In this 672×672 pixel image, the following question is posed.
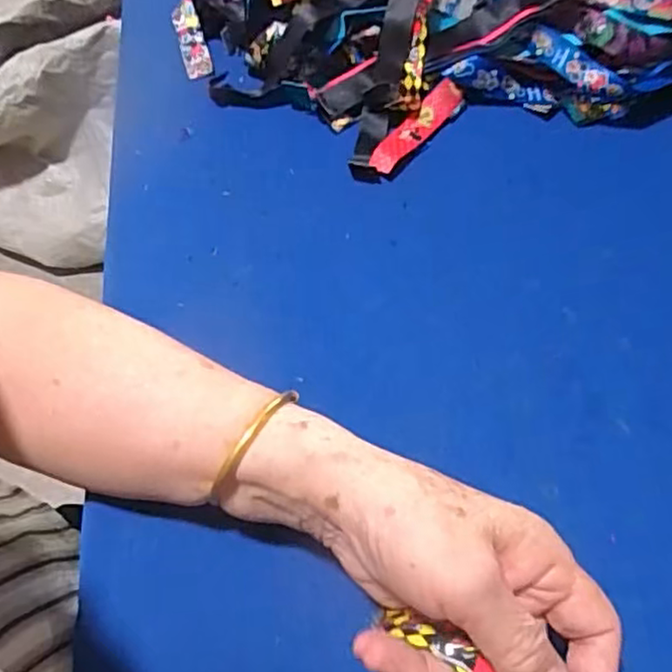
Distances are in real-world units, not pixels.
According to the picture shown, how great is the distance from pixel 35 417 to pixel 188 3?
0.360m

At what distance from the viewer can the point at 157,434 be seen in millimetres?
307

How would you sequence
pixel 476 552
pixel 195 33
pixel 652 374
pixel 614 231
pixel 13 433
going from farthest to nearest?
pixel 195 33
pixel 614 231
pixel 652 374
pixel 13 433
pixel 476 552

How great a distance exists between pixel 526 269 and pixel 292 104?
0.210m

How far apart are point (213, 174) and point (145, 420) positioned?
220 millimetres

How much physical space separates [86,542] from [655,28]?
1.627 ft

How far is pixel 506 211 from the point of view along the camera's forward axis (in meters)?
0.454

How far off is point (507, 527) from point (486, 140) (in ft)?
1.008

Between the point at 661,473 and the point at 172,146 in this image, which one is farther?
the point at 172,146

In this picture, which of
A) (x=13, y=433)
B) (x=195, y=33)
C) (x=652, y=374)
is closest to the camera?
(x=13, y=433)

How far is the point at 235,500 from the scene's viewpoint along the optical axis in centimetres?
31.4

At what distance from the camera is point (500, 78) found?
1.615ft

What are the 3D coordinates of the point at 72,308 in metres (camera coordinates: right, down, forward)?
(-0.134, -0.013, 0.342)

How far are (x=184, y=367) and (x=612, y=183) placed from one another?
0.323m

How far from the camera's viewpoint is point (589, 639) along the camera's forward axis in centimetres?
26.9

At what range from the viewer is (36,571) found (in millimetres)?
363

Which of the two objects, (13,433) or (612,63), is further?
(612,63)

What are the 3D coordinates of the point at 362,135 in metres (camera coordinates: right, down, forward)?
(0.019, -0.141, 0.486)

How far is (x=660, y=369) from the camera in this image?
396 mm

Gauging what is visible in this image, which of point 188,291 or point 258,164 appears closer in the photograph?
point 188,291

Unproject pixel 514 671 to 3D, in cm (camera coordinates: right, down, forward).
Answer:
(6.8, 12.9, 24.8)

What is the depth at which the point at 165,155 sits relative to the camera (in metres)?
0.479

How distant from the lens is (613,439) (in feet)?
1.227
